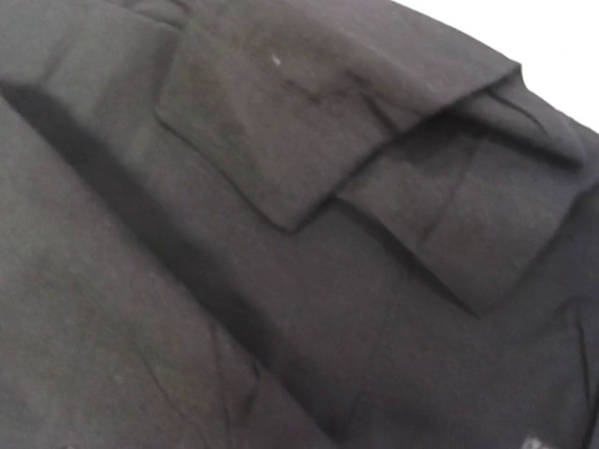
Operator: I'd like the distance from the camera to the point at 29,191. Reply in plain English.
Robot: From the lens, the point at 29,191 is about 169 millimeters away.
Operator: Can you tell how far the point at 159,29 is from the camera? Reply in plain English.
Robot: The range from the camera to the point at 159,29 is 236 millimeters.
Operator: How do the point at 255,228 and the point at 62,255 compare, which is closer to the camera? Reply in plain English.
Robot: Measured from the camera, the closer of the point at 255,228 and the point at 62,255 is the point at 62,255.
